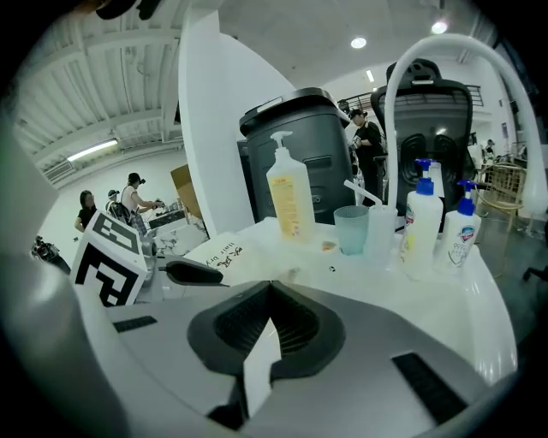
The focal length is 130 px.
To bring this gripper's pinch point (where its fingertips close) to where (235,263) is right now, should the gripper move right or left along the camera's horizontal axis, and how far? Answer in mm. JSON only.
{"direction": "left", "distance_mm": 82}

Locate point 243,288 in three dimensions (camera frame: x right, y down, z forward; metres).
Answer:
(-0.024, 0.056, 0.092)

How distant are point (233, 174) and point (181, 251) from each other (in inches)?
24.47

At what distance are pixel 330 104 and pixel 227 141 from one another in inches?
20.99

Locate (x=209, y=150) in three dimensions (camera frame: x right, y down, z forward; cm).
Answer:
(-31.3, -32.1, 54.8)

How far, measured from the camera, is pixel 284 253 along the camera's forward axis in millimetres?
355

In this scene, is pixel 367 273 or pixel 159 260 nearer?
pixel 159 260

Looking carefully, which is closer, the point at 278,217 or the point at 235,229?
the point at 278,217

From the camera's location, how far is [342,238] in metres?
0.277

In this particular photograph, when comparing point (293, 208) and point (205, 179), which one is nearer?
point (293, 208)

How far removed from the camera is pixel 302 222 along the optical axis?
328mm

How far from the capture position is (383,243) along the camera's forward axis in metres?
0.209

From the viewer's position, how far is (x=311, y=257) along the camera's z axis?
1.073 ft

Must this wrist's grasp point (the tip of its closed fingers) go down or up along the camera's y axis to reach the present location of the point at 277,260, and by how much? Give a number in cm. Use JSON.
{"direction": "down", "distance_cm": 5.8}

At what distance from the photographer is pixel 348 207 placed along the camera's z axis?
0.286 meters

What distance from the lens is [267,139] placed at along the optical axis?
1.934ft

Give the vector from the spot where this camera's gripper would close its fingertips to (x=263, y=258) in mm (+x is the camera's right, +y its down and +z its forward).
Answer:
(-19, 48, 197)

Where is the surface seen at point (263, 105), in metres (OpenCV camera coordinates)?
(-0.049, -0.506, 0.478)

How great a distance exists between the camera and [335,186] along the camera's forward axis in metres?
0.525

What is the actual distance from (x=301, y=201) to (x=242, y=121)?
0.566 meters

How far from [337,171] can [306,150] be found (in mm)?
161

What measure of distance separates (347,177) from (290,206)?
37.8cm

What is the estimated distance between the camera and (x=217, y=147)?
0.574m

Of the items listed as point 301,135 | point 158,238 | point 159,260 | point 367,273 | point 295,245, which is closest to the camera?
point 159,260

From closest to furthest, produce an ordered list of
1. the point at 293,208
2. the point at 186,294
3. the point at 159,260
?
the point at 186,294, the point at 159,260, the point at 293,208

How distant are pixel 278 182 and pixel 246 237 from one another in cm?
24.6

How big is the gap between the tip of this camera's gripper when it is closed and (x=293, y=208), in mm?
237
